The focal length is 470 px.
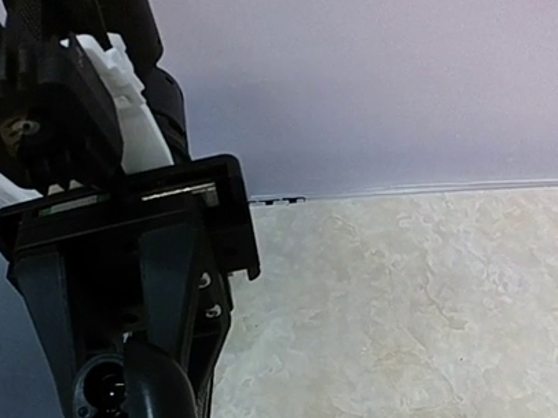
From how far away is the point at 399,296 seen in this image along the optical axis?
1.490 feet

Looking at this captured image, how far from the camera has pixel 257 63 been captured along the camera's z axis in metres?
0.495

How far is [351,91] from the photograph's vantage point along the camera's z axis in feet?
1.684

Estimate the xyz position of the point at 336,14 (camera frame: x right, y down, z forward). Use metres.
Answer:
(0.061, -0.198, 0.451)

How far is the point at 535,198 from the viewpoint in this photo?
0.526 m

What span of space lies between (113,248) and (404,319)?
34.7 cm

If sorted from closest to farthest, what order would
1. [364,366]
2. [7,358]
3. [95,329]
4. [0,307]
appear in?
[95,329]
[364,366]
[7,358]
[0,307]

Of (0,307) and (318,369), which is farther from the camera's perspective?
(0,307)

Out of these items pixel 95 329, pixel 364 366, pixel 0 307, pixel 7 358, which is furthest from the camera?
pixel 0 307

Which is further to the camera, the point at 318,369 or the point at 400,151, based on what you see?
the point at 400,151

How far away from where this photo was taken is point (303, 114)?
1.765 ft

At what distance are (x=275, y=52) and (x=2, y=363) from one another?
0.456 metres

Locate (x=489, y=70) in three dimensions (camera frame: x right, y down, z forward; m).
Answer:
(0.242, -0.159, 0.486)

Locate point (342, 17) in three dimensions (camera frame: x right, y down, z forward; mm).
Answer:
(68, -196, 452)

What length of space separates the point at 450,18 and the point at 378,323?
32.0cm

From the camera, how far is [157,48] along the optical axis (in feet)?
0.693

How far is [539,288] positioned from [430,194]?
0.172 metres

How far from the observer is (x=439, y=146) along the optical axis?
0.560m

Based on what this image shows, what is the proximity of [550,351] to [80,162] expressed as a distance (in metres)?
0.443

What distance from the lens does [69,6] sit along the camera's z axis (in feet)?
0.550

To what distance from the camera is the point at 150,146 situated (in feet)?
0.535

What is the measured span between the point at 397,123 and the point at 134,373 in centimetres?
49.0

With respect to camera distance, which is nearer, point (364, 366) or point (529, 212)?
point (364, 366)
